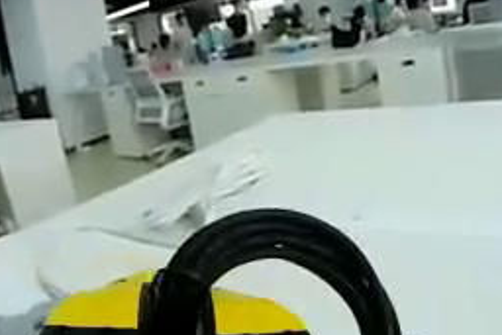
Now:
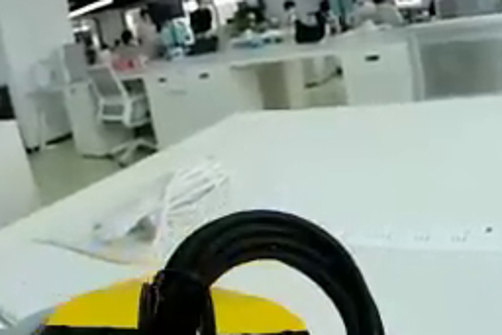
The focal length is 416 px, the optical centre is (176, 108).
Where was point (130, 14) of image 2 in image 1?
[166, 18]
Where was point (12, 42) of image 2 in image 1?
[50, 43]
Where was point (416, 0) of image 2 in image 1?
[451, 7]
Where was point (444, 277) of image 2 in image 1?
[472, 259]
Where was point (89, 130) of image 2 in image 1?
[126, 131]
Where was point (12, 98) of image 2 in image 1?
[49, 99]
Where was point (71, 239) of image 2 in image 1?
[120, 227]
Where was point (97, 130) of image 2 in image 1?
[134, 132]
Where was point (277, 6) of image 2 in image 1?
[313, 12]
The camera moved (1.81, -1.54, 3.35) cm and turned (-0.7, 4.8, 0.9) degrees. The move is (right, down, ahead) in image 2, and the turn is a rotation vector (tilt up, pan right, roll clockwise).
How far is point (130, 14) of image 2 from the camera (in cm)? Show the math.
In image 1: (166, 18)
Lens distortion: small
Corrected for the turn = (166, 18) rotated by (0.7, -4.8, -0.9) degrees = (129, 13)
Disparity in x = 129 − 130 = -1 px, too small to triangulate
Depth by eye ≈ 499.0 cm
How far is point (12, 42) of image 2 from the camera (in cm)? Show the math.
In image 1: (50, 43)
Lens distortion: too large to triangulate
Depth by eye ≈ 432.9 cm
